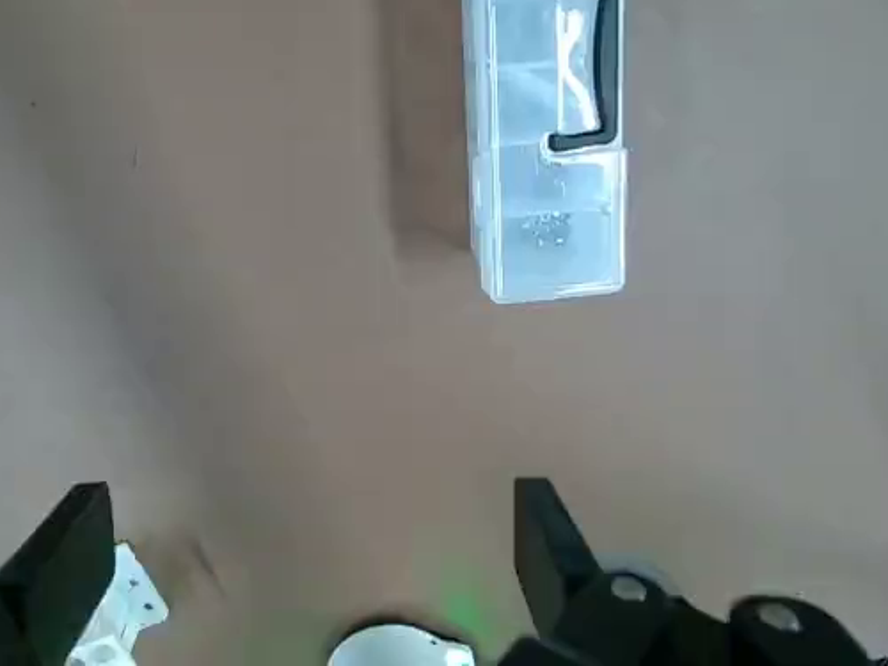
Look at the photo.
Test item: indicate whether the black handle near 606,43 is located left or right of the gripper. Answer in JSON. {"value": "right"}
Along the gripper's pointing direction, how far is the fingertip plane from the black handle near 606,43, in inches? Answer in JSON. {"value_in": 13.7}
